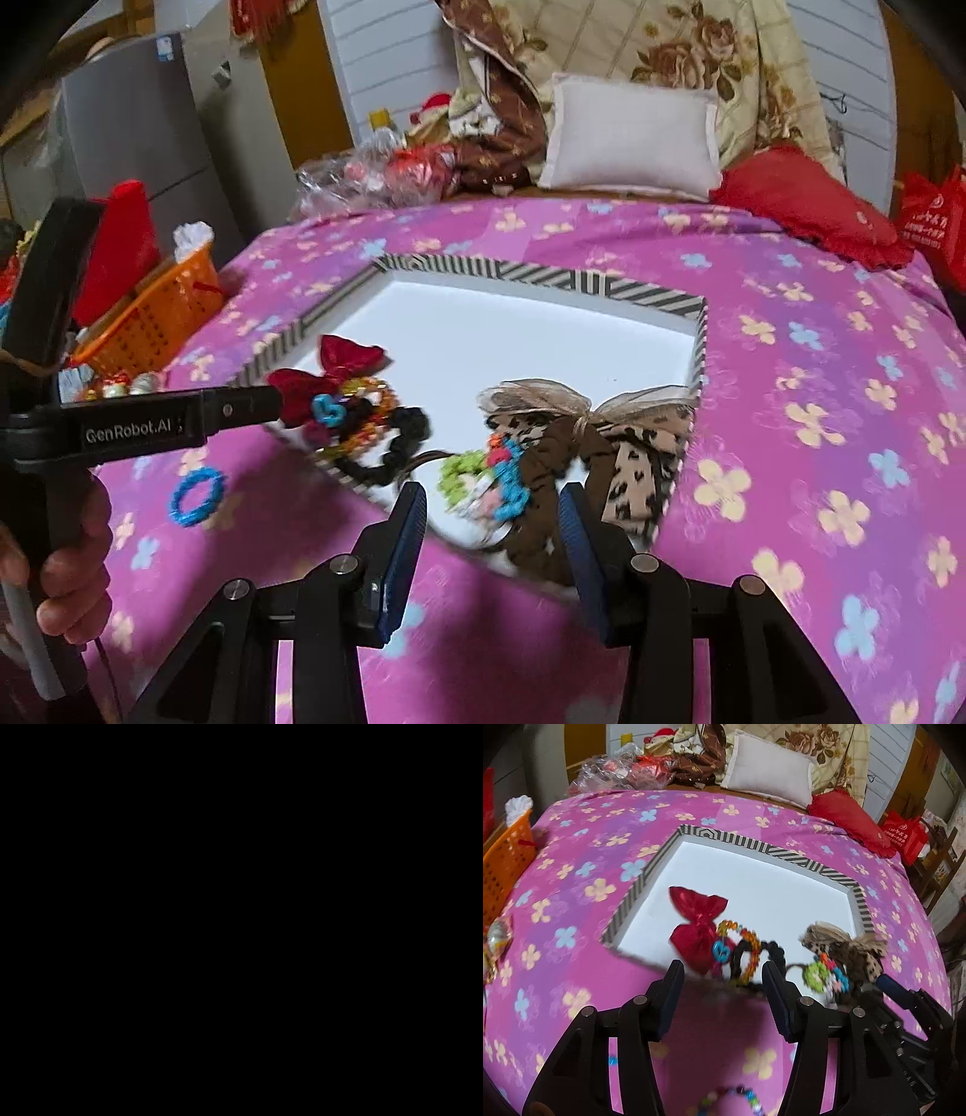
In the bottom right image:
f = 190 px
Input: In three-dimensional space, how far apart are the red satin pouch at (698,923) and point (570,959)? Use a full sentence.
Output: Going straight from the red satin pouch at (698,923) to point (570,959) covers 166 mm.
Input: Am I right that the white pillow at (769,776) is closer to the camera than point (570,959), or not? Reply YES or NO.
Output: NO
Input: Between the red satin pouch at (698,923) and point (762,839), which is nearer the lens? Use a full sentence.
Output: Comparing point (762,839) with the red satin pouch at (698,923), the nearer to the camera is the red satin pouch at (698,923).
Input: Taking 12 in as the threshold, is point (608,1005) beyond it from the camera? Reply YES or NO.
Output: NO
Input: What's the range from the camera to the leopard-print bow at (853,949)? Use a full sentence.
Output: The depth of the leopard-print bow at (853,949) is 194 mm.
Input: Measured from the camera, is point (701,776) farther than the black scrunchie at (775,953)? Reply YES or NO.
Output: YES
